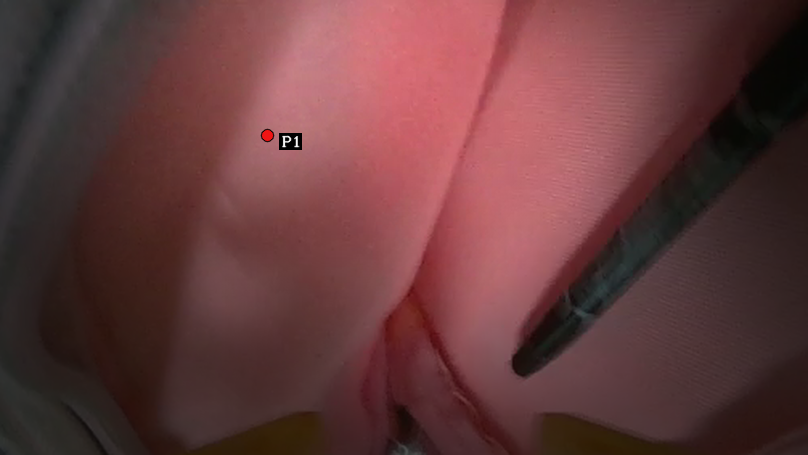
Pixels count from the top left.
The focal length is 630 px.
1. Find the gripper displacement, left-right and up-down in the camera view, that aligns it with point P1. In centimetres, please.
left 2.2 cm and up 4.5 cm
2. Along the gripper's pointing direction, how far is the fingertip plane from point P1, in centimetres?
~1.0 cm
